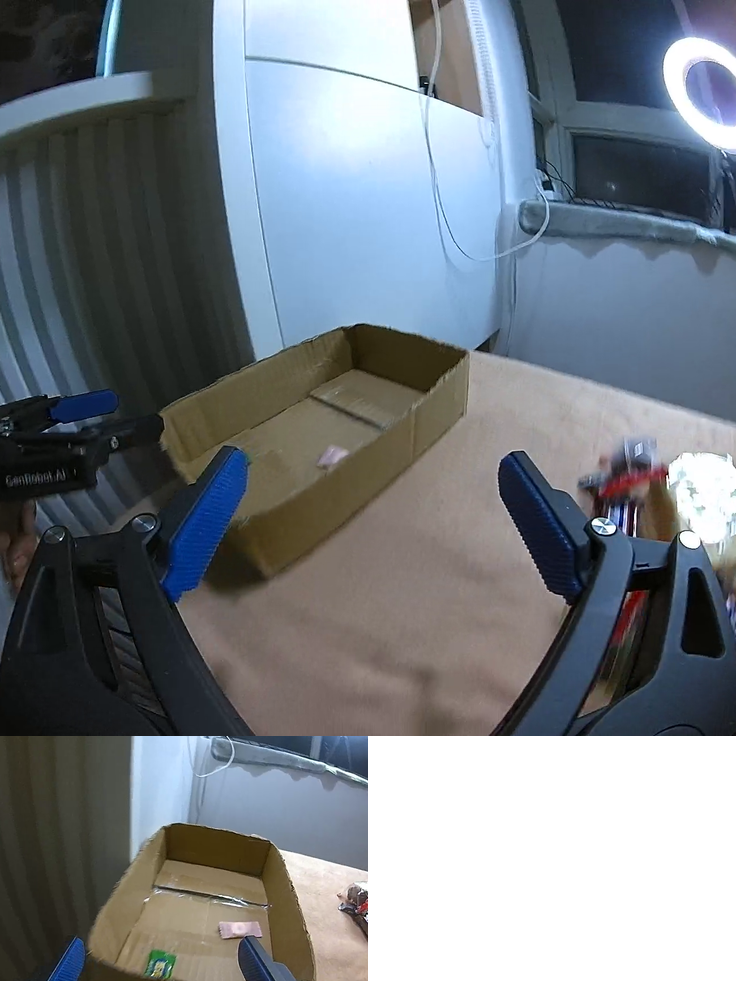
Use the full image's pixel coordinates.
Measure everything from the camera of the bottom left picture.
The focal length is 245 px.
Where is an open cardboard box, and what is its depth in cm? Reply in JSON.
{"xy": [218, 848], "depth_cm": 36.1}
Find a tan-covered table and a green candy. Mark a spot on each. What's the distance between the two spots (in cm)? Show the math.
Tan-covered table: at (334, 954), depth ≈ 23.1 cm
Green candy: at (162, 964), depth ≈ 21.7 cm
Difference in the image plane ≈ 21.0 cm
Depth difference = 23.1 - 21.7 = 1.4 cm
Straight-line distance = sqrt(difference in the image plane^2 + depth difference^2) = sqrt(21.0^2 + 1.4^2) = 21.0 cm
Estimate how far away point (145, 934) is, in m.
0.25
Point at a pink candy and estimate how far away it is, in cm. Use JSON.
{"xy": [240, 930], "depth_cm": 26.1}
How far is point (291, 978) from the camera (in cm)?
7.7
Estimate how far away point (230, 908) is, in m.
0.29
